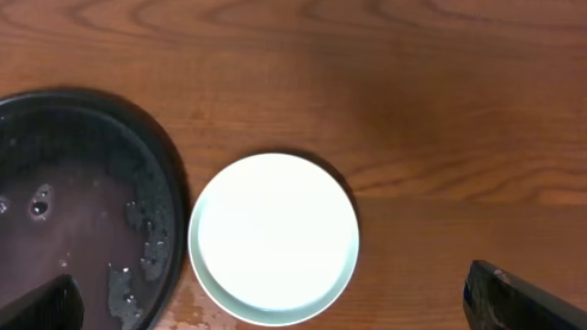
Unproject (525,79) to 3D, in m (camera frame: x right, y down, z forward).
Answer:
(0.301, -0.112, 0.525)

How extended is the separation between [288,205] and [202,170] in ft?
0.373

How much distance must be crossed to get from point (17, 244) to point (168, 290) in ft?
0.628

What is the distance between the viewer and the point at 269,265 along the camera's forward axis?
437mm

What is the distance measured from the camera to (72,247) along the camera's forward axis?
1.421ft

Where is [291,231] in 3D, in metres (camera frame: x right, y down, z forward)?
(-0.003, 0.077, 0.448)

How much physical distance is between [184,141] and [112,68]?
0.147 m

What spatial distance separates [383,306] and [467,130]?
24.0 centimetres

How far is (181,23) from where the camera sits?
52.2 centimetres

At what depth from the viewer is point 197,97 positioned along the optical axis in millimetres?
495

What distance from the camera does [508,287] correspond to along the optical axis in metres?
0.083

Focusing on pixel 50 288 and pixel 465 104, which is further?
pixel 465 104

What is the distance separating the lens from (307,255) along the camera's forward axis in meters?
0.442

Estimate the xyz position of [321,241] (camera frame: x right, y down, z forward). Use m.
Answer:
(0.031, 0.087, 0.446)

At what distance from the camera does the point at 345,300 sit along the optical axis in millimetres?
439

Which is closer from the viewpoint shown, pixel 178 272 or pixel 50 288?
pixel 50 288

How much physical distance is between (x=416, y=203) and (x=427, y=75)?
6.74 inches

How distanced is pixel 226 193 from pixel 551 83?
442 millimetres

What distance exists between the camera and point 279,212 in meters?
0.453

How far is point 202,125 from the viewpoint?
0.485 metres

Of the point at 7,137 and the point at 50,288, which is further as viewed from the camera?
the point at 7,137
